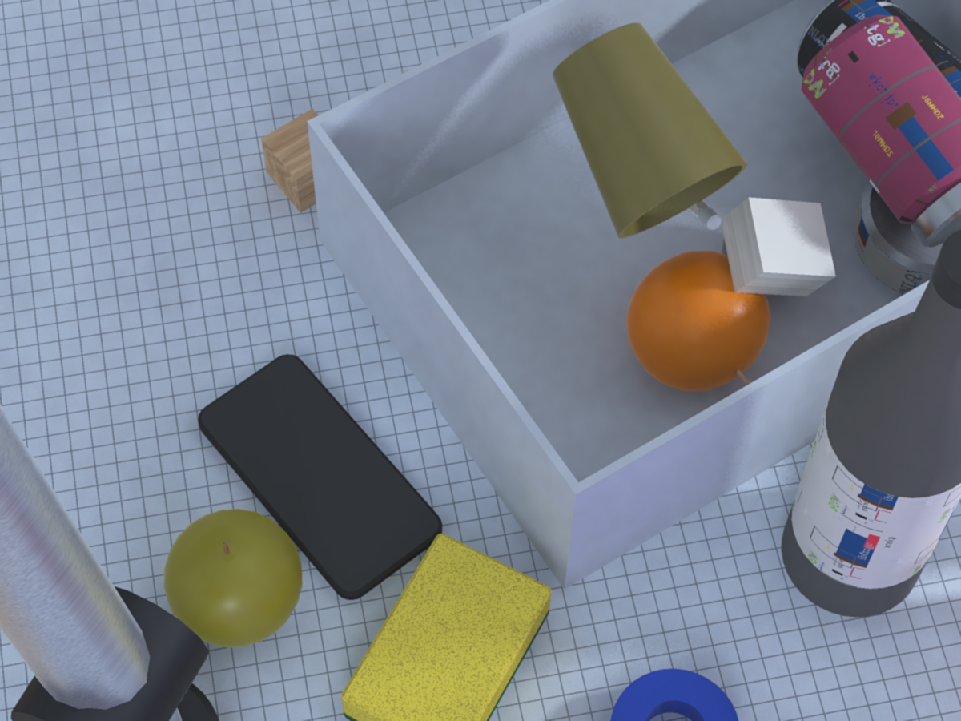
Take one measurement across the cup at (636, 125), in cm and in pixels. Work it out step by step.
Physical size: about 6.5 cm
Opposite edges: (585, 155), (694, 93)
Apparent size = sqrt((694 - 585)^2 + (155 - 93)^2) = 125 px
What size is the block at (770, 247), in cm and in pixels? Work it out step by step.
Physical size: about 5.4 cm
Opposite edges: (728, 256), (826, 237)
Apparent size = sqrt((826 - 728)^2 + (256 - 237)^2) = 100 px
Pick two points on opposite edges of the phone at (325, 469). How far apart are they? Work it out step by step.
Physical size: about 6.9 cm
Opposite edges: (272, 514), (367, 435)
Apparent size = sqrt((367 - 272)^2 + (514 - 435)^2) = 124 px
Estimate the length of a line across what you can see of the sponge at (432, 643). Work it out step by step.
Physical size: about 7.1 cm
Opposite edges: (387, 618), (507, 686)
Apparent size = sqrt((507 - 387)^2 + (686 - 618)^2) = 138 px
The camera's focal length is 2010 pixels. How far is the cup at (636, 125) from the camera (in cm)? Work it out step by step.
Distance from the camera = focal length * physical size / apparent size = 2010 * 6.5 / 125 = 104.5 cm
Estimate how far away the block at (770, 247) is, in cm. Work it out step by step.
Distance from the camera = focal length * physical size / apparent size = 2010 * 5.4 / 100 = 108.5 cm
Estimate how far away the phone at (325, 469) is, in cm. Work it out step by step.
Distance from the camera = focal length * physical size / apparent size = 2010 * 6.9 / 124 = 111.8 cm
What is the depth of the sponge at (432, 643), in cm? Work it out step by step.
Distance from the camera = focal length * physical size / apparent size = 2010 * 7.1 / 138 = 103.4 cm
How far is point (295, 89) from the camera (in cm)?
123.6
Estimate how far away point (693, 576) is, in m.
1.082
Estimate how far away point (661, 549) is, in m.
1.090
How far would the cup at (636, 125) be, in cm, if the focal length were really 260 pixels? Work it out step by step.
Distance from the camera = focal length * physical size / apparent size = 260 * 6.5 / 125 = 13.5 cm
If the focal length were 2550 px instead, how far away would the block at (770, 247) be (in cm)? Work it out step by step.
Distance from the camera = focal length * physical size / apparent size = 2550 * 5.4 / 100 = 137.7 cm
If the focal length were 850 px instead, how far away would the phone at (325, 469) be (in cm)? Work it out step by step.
Distance from the camera = focal length * physical size / apparent size = 850 * 6.9 / 124 = 47.3 cm
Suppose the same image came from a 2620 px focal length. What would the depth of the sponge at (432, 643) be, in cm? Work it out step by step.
Distance from the camera = focal length * physical size / apparent size = 2620 * 7.1 / 138 = 134.8 cm
